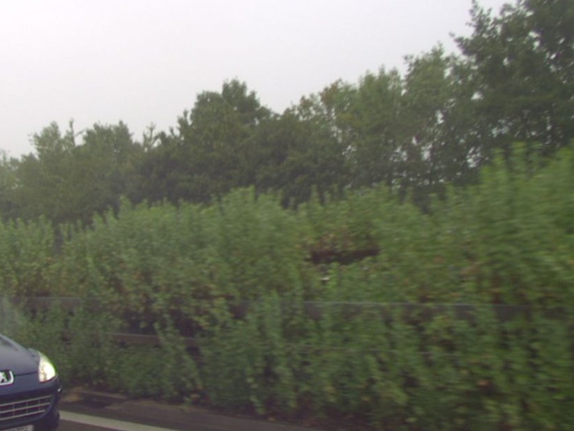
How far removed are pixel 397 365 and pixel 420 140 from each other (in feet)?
87.7

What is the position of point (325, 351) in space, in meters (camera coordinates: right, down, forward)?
(0.35, 1.27, 6.85)

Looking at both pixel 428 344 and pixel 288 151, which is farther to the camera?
pixel 288 151

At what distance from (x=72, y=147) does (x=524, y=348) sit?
130ft

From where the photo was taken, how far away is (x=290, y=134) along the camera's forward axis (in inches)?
1315

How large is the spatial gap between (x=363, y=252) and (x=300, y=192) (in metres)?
22.2

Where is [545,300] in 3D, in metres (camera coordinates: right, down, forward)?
(1.98, 0.67, 6.04)

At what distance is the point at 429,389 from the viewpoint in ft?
19.9

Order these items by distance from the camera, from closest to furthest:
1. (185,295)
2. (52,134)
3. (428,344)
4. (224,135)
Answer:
1. (428,344)
2. (185,295)
3. (224,135)
4. (52,134)

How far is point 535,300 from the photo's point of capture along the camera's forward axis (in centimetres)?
602

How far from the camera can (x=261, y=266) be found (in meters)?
7.43

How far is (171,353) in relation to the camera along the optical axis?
7306 mm

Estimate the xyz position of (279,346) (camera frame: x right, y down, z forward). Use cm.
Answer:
(-8, 124, 691)

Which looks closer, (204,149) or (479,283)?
(479,283)

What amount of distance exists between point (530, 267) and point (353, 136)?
27158 millimetres

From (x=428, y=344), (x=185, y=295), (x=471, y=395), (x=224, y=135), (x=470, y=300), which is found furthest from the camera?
(x=224, y=135)

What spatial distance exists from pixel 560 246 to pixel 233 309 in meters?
3.06

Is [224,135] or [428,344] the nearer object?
[428,344]

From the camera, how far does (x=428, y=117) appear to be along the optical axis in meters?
31.8

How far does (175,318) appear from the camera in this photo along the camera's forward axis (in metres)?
7.96

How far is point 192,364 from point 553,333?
10.8ft

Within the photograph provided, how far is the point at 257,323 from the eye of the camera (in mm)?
7044

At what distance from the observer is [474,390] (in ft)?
20.1
